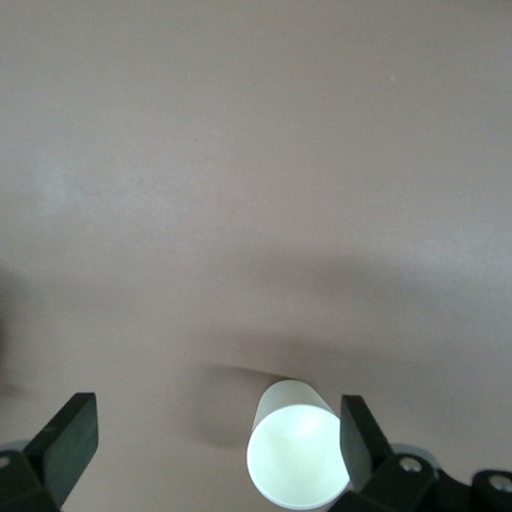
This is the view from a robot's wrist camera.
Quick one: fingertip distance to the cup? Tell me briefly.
I'd put it at 17.0 cm.

